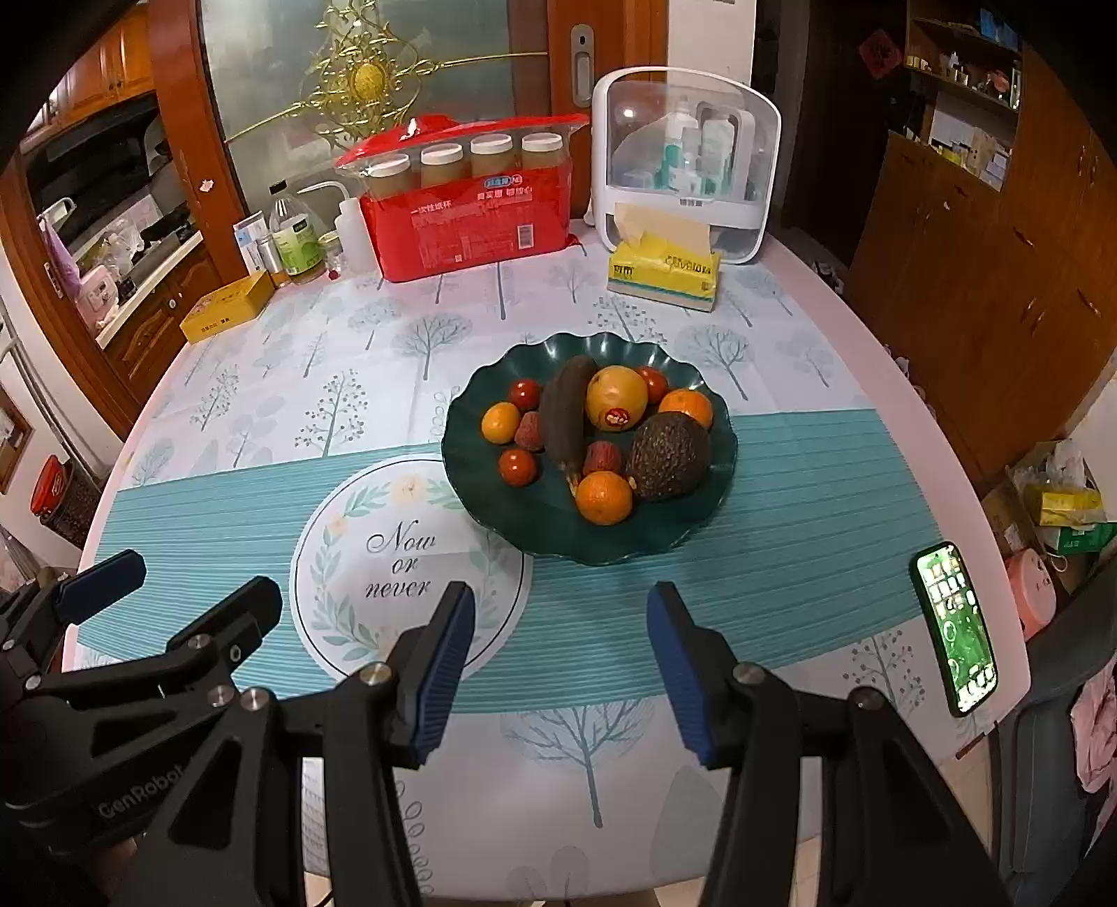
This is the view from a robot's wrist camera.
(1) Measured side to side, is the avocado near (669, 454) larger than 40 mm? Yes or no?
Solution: Yes
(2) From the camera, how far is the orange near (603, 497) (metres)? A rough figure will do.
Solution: 0.29 m
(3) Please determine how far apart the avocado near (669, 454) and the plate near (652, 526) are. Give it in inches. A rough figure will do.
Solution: 2 in
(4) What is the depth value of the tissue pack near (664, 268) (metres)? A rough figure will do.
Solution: 0.46 m
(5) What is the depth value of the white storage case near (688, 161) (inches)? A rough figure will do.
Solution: 19 in
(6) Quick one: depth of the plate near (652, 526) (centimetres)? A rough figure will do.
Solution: 30 cm
